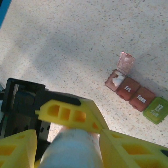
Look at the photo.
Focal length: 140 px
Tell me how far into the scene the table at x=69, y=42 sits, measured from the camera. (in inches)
~14 inches
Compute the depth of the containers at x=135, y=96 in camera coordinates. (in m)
~0.24 meters
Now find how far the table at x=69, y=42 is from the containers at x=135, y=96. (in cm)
~21 centimeters
